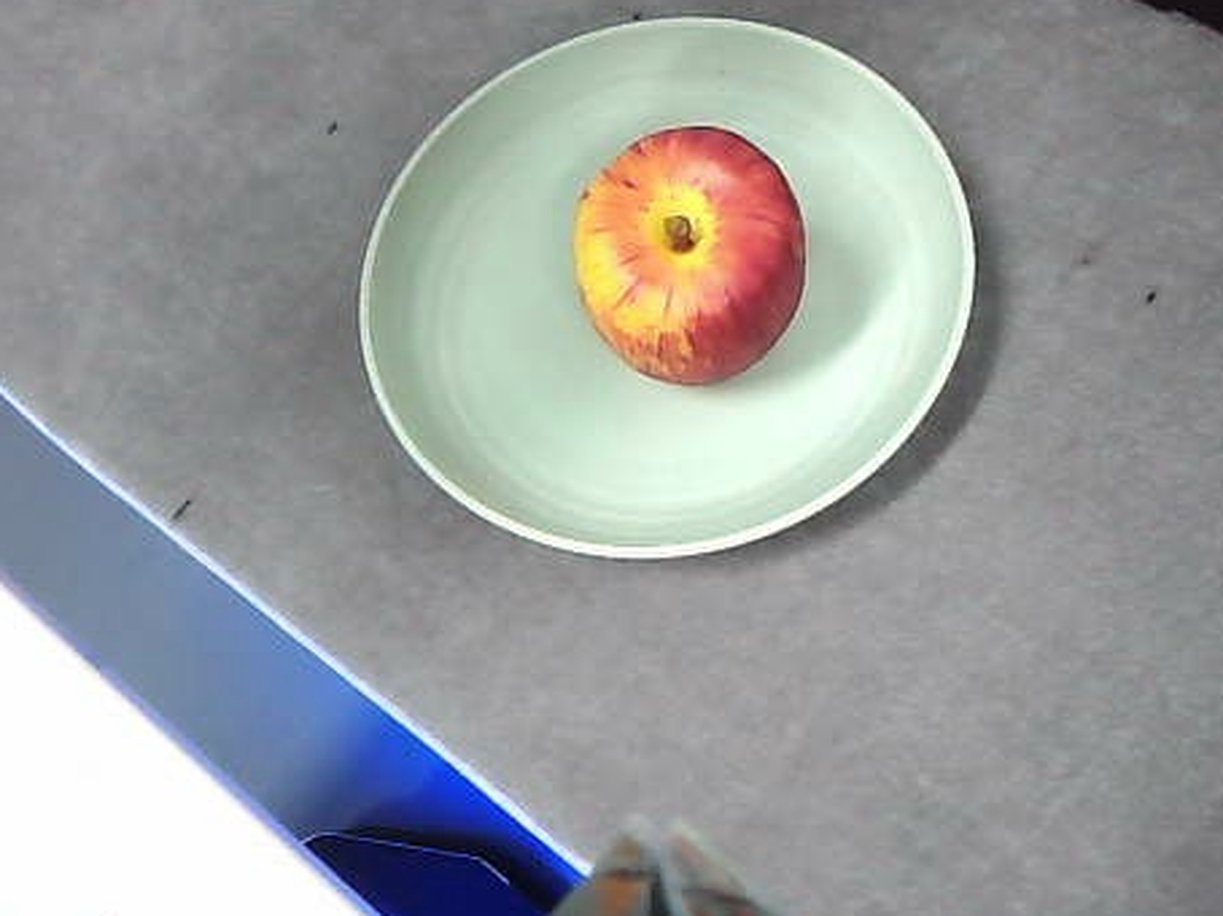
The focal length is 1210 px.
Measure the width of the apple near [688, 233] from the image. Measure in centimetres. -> 6.7 cm
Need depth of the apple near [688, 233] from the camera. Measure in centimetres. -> 35.5 cm
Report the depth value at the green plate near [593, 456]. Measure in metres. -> 0.403 m
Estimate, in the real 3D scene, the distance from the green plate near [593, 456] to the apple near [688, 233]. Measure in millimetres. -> 82 mm
